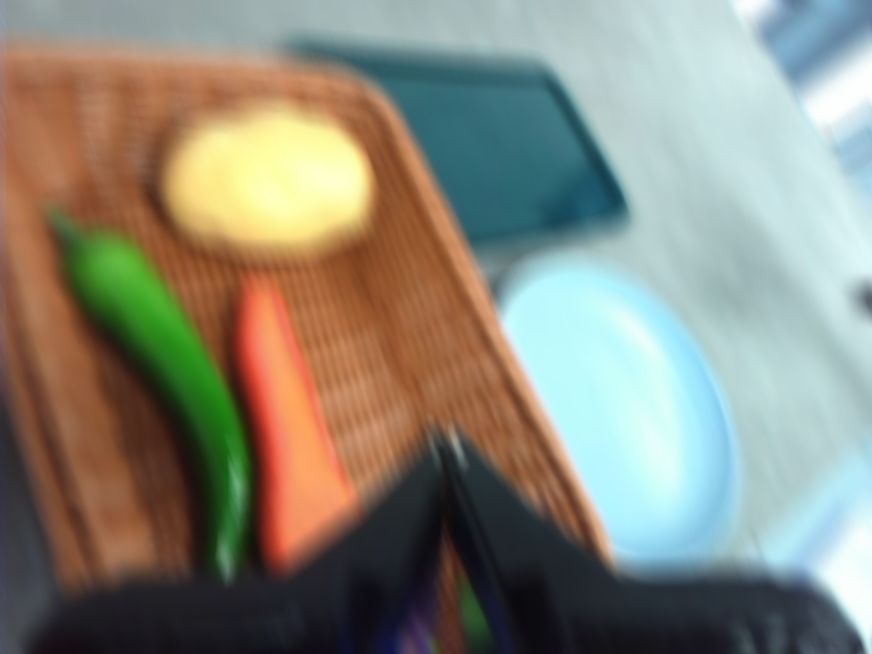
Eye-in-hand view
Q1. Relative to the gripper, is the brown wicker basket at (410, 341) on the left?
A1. Yes.

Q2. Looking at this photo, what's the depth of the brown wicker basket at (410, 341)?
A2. Approx. 31.9 cm.

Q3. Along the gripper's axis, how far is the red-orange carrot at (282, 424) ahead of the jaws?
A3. Approx. 11.4 cm.

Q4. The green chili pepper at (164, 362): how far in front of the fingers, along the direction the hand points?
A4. Approx. 11.0 cm.

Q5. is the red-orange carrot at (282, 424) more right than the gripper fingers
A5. No.

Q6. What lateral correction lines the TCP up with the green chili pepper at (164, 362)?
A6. Left by 10.8 cm.

